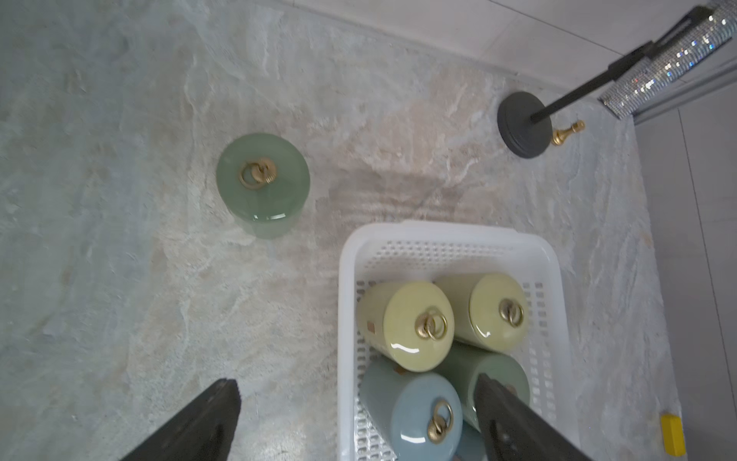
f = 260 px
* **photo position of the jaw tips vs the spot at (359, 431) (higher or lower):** higher
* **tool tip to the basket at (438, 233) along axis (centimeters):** 16.7
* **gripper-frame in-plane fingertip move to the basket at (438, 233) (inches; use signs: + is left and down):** -3.1, 0.9
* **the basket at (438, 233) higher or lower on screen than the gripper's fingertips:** higher
